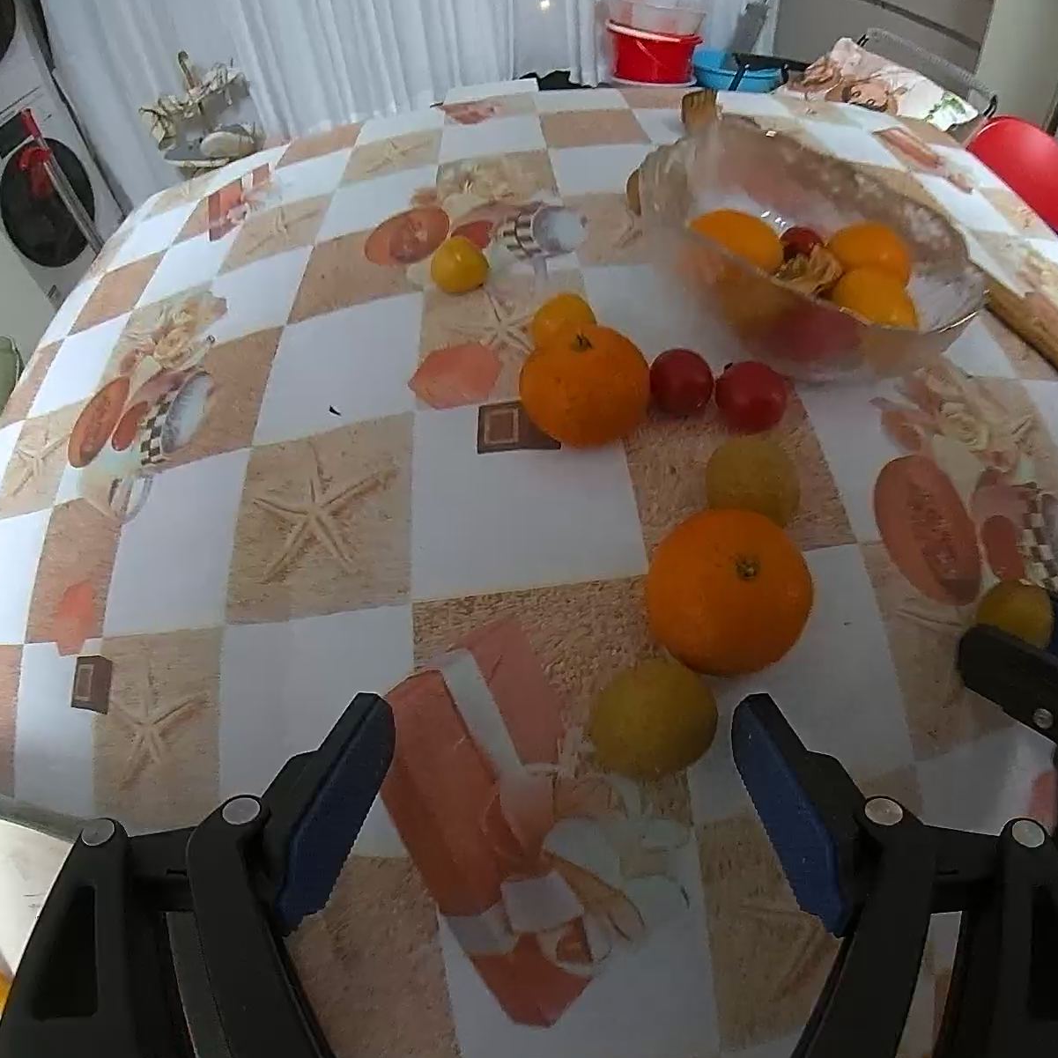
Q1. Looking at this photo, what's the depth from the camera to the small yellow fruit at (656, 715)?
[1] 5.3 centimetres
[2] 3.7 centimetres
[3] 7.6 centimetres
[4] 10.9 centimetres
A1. [4]

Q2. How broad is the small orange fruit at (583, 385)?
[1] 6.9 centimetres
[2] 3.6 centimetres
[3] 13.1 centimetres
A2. [2]

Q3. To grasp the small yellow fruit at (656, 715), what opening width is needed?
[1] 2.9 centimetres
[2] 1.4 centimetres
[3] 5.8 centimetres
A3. [1]

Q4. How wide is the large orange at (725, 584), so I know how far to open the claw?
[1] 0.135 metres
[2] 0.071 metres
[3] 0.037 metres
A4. [3]

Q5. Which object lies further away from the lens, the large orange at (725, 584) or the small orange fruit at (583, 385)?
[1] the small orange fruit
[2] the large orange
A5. [1]

